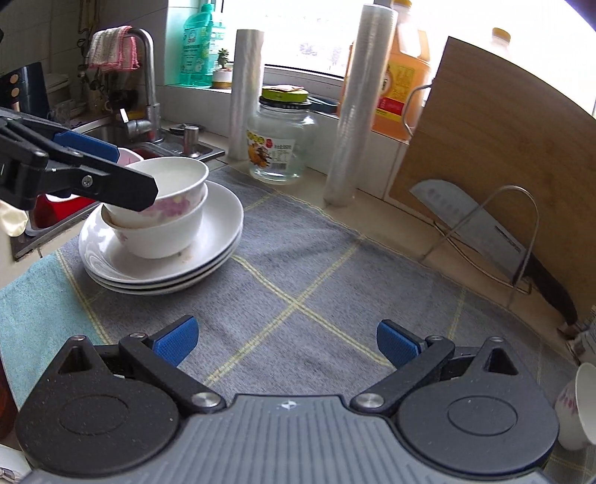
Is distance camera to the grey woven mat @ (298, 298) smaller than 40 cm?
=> Yes
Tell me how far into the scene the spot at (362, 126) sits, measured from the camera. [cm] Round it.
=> 34 cm
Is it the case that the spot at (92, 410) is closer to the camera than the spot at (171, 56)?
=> Yes
